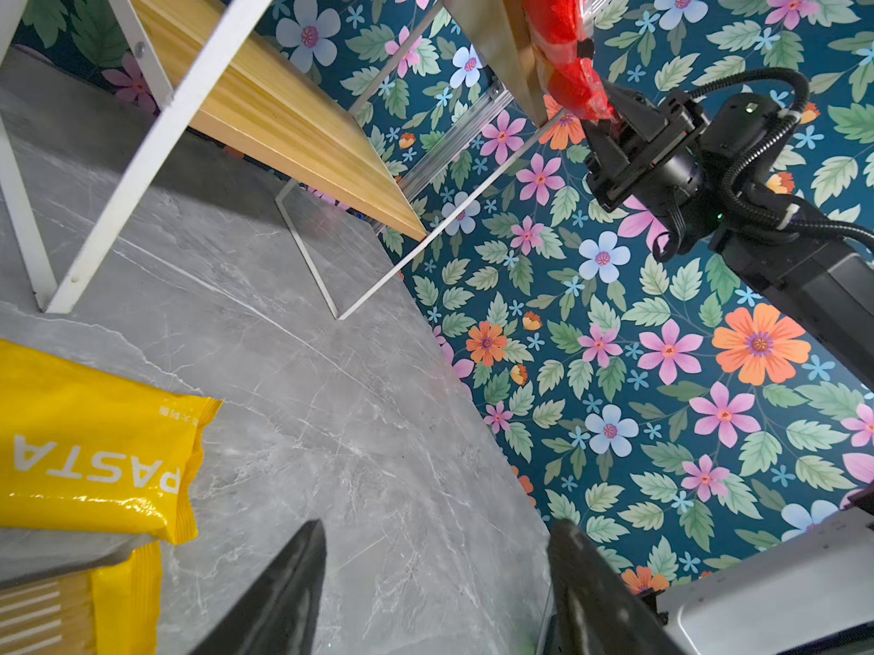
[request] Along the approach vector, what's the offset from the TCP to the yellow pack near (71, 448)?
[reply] 80 mm
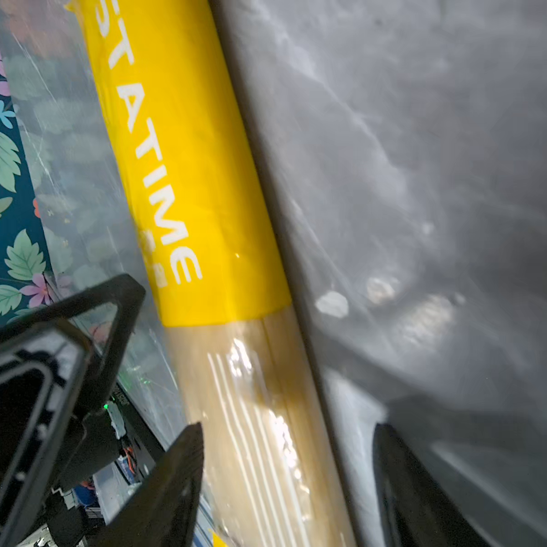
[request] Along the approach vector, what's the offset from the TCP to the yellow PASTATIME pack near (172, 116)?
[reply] 45 mm
